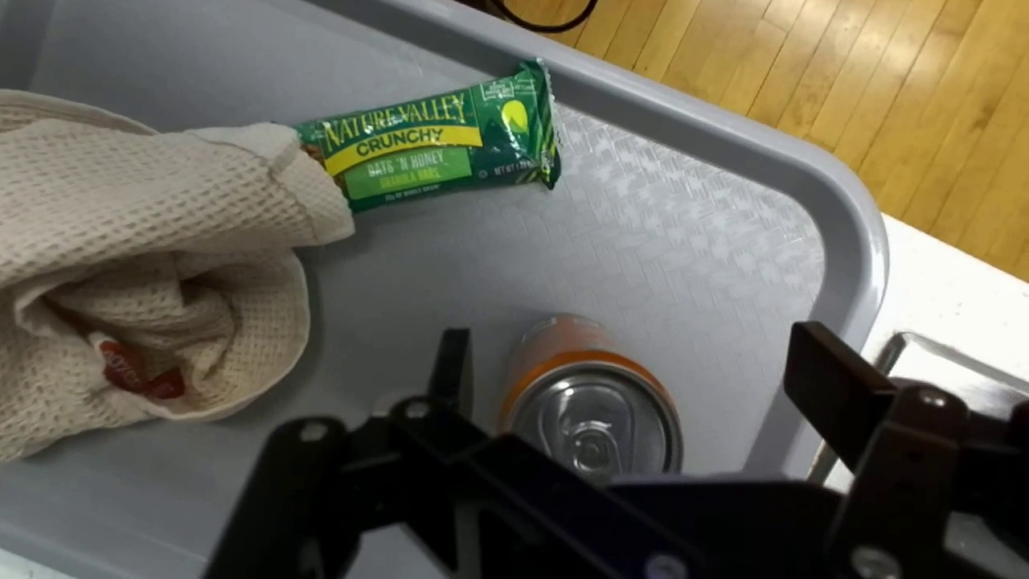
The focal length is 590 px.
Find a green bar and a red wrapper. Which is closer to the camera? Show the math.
Green bar: pixel (434, 140), depth ≈ 24.5 cm
Red wrapper: pixel (123, 367), depth ≈ 21.4 cm
Compare the depths: 21.4 < 24.5
Answer: red wrapper
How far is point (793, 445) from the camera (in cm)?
26.5
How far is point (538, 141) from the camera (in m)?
0.251
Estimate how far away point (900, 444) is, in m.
0.091
